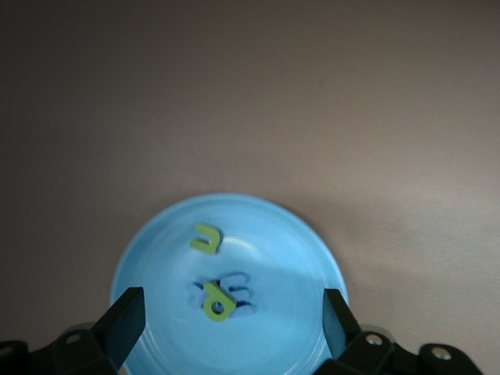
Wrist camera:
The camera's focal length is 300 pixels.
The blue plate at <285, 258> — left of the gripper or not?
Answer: no
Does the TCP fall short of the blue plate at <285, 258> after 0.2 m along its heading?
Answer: no
